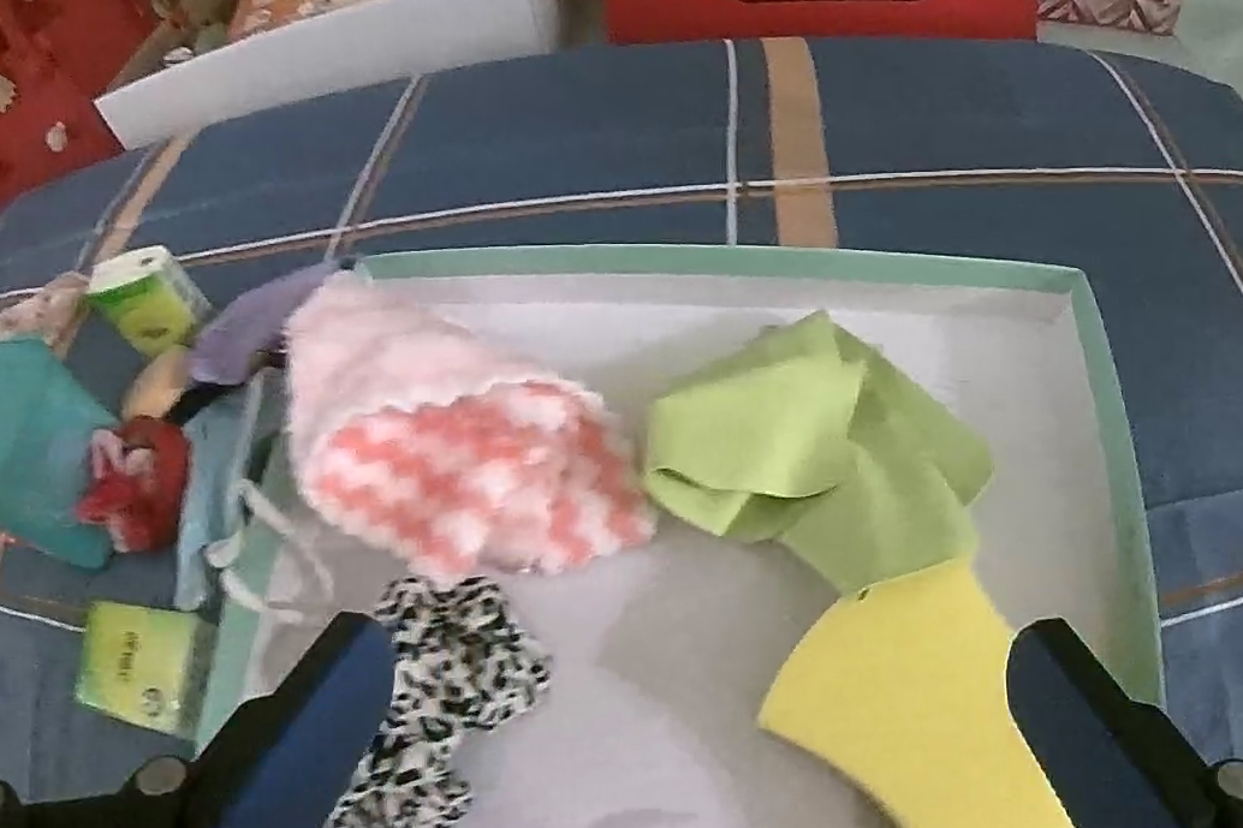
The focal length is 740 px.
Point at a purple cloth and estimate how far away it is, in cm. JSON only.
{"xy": [249, 322], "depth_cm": 26.6}
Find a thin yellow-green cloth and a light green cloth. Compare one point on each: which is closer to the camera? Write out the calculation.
Thin yellow-green cloth: pixel (891, 691), depth ≈ 18.1 cm
Light green cloth: pixel (803, 442), depth ≈ 23.3 cm
Depths: 18.1 < 23.3
Closer to the camera: thin yellow-green cloth
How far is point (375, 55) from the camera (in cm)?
44.8
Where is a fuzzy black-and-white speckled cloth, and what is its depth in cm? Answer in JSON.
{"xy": [470, 669], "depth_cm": 19.8}
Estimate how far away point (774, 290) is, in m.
0.280
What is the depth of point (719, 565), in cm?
23.5
